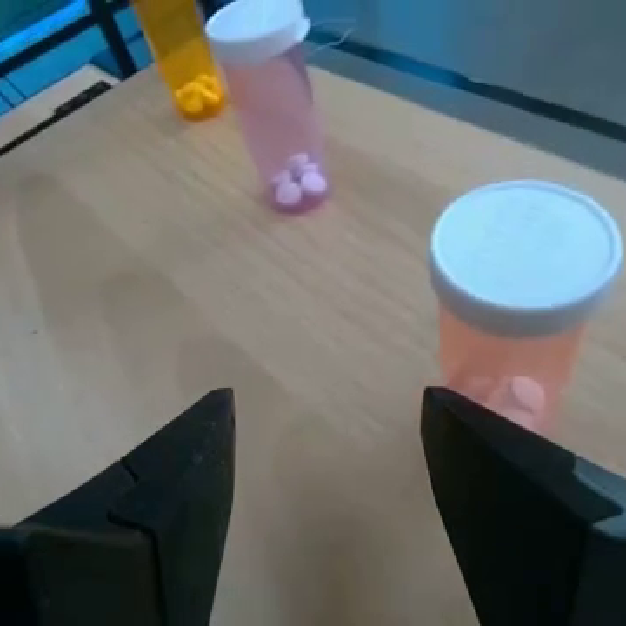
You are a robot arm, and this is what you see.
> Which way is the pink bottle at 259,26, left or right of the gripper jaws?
left
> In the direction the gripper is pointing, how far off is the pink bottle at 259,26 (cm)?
6.6
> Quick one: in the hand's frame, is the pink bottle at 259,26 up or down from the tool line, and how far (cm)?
up by 7.5
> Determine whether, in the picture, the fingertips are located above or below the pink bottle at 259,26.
below
